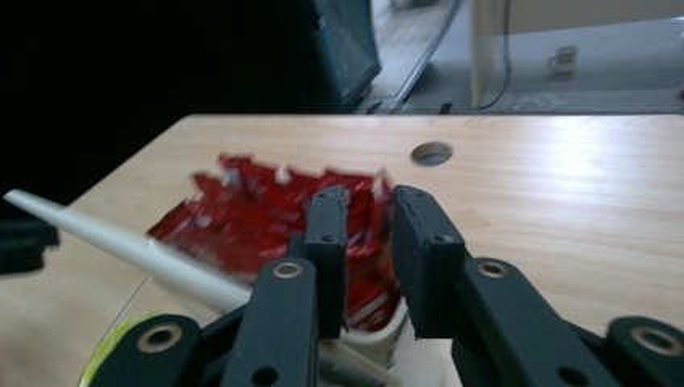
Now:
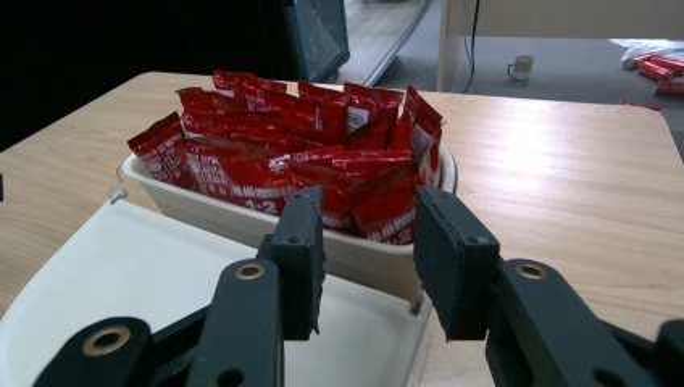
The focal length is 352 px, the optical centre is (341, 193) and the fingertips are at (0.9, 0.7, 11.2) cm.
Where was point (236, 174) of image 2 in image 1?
[232, 261]
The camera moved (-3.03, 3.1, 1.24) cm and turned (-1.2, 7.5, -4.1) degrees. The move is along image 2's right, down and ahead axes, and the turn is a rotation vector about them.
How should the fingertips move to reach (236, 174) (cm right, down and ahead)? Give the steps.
Match in image 1: (232, 261)
Lens distortion: small
With the camera's turn undone = (232, 261) rotated by (1.2, -7.5, 4.1) degrees = (175, 247)
Parallax in y = 247 − 174 = 73 px
Pixels from centre = 247 − 193 = 54 px
Depth = (focal length × move down − pixels from centre × move ahead) / parallax = (352 × 3.1 − 54 × 1.24) / 73 = (1091.2 − 66.96) / 73 = 1024.24 / 73 = 14.0 cm
Right of the camera = (x − centre x) × depth / focal length = (236 − 341) × 14.0 / 352 = -4.2 cm
Down from the camera = (y − centre y) × depth / focal length = (174 − 193) × 14.0 / 352 = -0.8 cm
From the fingertips = (right, down, depth) − fingertips = (-4.2, -0.8, 14.0) − (0.9, 0.7, 11.2) = (-5.1, -1.5, 2.8) cm
Between the fingers? no
